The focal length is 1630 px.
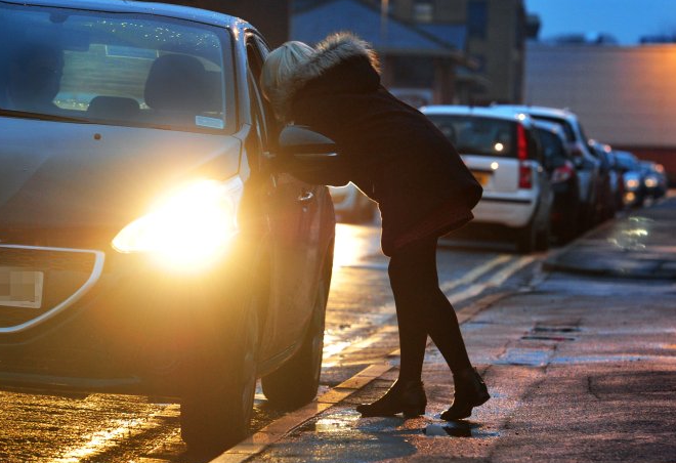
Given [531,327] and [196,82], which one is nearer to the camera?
[196,82]

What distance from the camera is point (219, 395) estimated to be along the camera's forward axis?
584 cm

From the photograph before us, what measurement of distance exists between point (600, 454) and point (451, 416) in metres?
1.08

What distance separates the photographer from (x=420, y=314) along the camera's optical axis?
6.88 metres

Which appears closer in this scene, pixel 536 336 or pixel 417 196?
pixel 417 196

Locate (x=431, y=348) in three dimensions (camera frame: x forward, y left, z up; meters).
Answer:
(10.07, -0.58, -0.73)

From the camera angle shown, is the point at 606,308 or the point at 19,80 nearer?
the point at 19,80

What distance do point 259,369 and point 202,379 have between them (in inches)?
27.3

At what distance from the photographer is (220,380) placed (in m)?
5.80

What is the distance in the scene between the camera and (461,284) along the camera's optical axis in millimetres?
16194

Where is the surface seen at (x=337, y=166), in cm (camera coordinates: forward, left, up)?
(664, 0, 27)

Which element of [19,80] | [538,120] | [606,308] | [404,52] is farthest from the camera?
[404,52]

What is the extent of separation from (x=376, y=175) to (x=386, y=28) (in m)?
71.1

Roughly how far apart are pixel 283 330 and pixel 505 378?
183 cm

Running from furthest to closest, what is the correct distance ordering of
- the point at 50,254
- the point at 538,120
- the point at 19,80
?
the point at 538,120, the point at 19,80, the point at 50,254

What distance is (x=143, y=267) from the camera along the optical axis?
18.3 feet

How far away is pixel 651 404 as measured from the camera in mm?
7083

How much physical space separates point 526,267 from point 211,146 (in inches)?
513

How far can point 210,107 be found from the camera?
21.6ft

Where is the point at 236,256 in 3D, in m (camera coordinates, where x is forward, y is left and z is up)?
(5.89, 0.37, -0.09)

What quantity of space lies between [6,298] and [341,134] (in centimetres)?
178

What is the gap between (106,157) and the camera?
19.2 ft

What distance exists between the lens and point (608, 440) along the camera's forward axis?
20.0ft
